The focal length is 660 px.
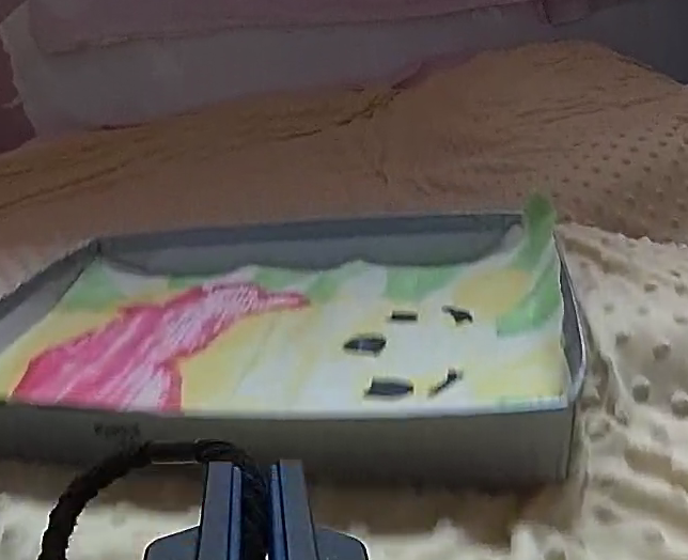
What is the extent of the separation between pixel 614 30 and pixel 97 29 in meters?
0.966

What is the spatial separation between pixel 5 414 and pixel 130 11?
106.5cm

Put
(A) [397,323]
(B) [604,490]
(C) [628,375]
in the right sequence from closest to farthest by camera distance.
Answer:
(B) [604,490]
(C) [628,375]
(A) [397,323]

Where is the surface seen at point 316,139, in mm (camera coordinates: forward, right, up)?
(1020, -40, 221)

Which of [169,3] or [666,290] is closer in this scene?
[666,290]

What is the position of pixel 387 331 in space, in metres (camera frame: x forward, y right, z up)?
(0.362, 0.024, -0.028)

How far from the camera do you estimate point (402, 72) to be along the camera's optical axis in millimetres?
1138

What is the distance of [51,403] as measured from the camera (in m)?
0.259

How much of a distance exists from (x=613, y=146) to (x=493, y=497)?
462mm

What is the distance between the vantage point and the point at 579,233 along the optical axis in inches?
17.47

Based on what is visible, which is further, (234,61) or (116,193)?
(234,61)

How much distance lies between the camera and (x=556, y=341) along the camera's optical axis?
0.988 ft

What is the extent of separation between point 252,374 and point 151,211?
0.532 meters

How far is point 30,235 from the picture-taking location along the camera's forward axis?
710 millimetres

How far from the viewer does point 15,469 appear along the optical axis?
0.886 ft

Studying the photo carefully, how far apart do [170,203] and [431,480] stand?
67.7 centimetres

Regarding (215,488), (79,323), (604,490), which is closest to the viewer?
(215,488)

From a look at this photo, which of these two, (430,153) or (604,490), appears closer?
(604,490)

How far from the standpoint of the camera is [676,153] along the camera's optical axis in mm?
550

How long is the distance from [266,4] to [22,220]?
58.3 cm

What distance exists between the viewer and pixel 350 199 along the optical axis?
2.521 feet

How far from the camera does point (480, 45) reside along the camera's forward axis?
1.103 metres

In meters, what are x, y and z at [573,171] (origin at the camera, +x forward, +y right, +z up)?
(0.583, 0.216, 0.101)
